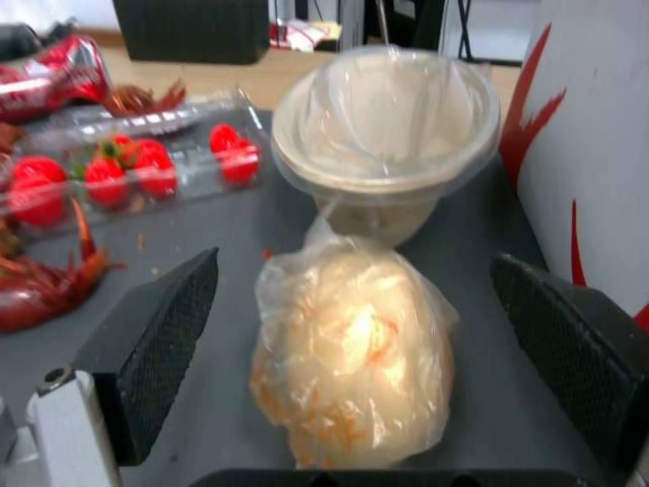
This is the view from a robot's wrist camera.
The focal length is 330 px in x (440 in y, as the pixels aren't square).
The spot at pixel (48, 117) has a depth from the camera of 386 millimetres.
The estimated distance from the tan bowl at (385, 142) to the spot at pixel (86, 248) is 212 millimetres.
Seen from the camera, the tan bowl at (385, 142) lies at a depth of 257 millimetres.
